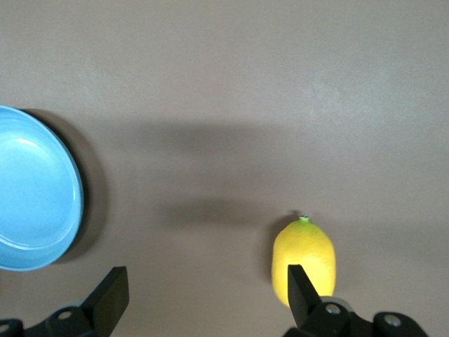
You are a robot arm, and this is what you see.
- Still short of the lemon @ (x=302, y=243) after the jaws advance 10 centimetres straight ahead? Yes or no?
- No
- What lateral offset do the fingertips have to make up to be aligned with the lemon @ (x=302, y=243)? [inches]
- Right 3.1 inches
